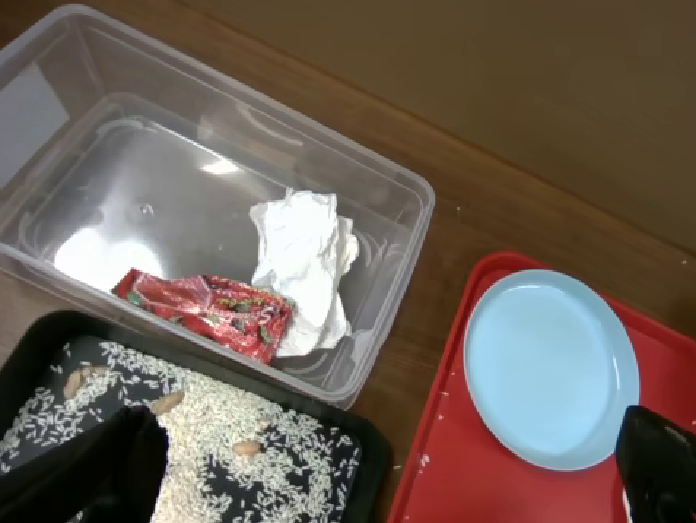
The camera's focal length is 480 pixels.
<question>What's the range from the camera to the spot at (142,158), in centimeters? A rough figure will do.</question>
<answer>about 45 cm</answer>
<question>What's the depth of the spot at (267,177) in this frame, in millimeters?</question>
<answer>about 459 mm</answer>
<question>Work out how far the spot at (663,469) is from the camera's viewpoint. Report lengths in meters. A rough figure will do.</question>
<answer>about 0.07 m</answer>
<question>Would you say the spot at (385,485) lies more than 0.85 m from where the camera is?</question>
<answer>no</answer>
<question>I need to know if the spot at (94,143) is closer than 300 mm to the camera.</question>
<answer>no</answer>
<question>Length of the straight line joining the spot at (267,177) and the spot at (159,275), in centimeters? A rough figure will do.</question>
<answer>about 13 cm</answer>
